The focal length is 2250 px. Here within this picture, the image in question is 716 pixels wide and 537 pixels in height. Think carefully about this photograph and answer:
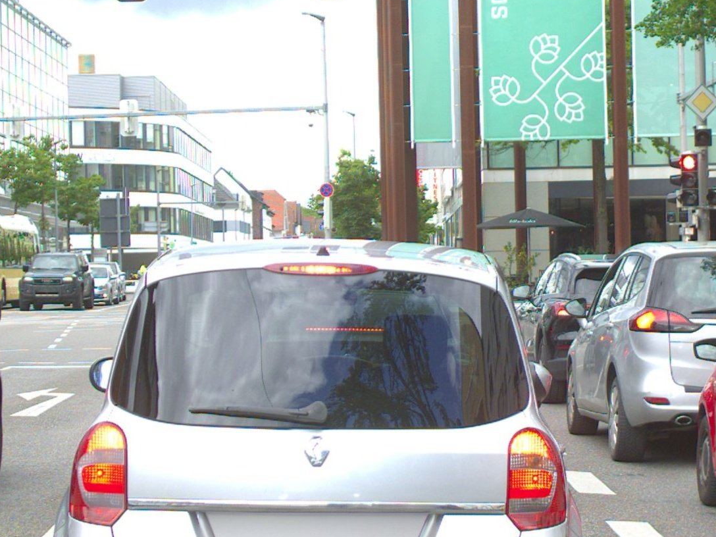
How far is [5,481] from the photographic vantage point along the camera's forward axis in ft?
48.5

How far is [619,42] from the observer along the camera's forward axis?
64.8 m

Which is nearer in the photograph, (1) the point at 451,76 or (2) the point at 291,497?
(2) the point at 291,497

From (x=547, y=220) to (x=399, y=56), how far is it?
848cm

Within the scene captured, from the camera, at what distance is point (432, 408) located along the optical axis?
6.87 metres

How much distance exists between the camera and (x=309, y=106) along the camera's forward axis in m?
65.3

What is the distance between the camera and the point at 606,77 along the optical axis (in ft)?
213

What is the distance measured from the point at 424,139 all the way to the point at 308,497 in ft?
192

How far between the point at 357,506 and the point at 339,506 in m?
0.14

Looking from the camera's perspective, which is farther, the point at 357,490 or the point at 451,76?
the point at 451,76

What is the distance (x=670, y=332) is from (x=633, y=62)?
162 ft

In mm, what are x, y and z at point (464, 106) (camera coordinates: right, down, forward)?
(3056, -4617, 64836)

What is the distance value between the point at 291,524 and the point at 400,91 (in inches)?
2857

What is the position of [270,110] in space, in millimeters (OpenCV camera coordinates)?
(-2538, -4542, 65297)

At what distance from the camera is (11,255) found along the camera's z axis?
71355 mm

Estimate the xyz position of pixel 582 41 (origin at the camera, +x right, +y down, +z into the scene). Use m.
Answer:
(6.44, -6.49, 64.82)

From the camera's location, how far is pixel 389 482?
6.71m

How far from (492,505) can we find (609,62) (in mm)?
58909

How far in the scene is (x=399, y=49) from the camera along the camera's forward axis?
78.7 m

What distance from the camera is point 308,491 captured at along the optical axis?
6.88m
